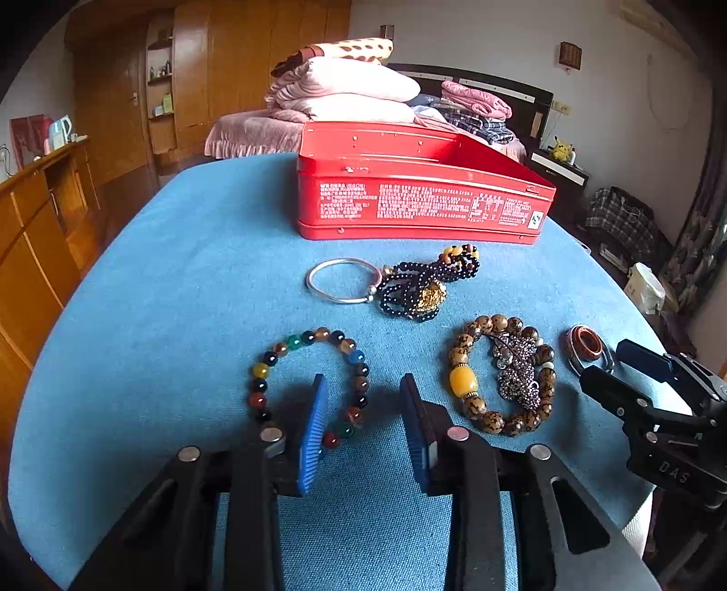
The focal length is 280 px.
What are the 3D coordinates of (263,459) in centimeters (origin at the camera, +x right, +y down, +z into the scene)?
(-2.7, 4.0, 6.4)

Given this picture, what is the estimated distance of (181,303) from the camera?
0.514 ft

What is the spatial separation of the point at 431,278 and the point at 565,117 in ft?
8.50

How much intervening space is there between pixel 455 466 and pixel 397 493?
43mm

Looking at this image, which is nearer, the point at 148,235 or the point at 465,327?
the point at 465,327

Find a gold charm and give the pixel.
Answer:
[432, 297]

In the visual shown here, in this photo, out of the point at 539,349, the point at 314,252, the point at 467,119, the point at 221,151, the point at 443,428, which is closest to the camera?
the point at 443,428

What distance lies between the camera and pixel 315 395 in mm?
100

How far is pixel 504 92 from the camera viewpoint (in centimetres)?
166.1

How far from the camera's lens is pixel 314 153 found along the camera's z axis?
0.35m

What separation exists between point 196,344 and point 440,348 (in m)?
0.14

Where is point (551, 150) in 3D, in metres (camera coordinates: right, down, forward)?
(1.503, -1.270, 1.584)

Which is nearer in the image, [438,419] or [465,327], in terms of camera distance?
[438,419]

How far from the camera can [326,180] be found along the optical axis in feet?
0.59

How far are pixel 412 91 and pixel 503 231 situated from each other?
53.17 inches

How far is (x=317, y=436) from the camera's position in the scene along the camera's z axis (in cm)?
8.9

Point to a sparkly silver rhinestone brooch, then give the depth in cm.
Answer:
(518, 368), 13.3 cm

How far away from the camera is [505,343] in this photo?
0.14m

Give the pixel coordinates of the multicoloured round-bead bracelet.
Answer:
[310, 386]

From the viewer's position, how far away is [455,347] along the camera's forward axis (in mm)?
140
